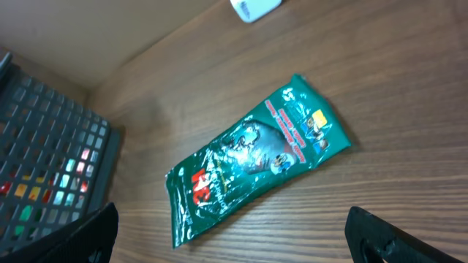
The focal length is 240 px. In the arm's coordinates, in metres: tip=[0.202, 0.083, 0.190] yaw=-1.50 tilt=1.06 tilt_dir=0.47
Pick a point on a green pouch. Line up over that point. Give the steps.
Green pouch: pixel (288, 135)
Going straight down, the gripper lands at: (346, 244)
Offset right in the picture ≈ -0.042 m
Offset up in the picture ≈ 0.132 m
Picture right, in the arm's axes = (cos(yaw), sin(yaw)) = (cos(-1.50), sin(-1.50)) = (0.071, -0.997)
Picture up, in the arm's axes = (-sin(yaw), cos(yaw)) = (0.997, 0.071)
Move = offset right * picture right + offset up * picture up = -0.042 * (0.071, -0.997) + 0.132 * (0.997, 0.071) = (0.129, 0.051) m
New position = tip + move = (0.202, 0.083) + (0.129, 0.051) = (0.331, 0.134) m
Length of the move = sqrt(0.129^2 + 0.051^2) = 0.139 m
Lined up before moving (within 0.02 m)? 0.139 >= 0.02, so no
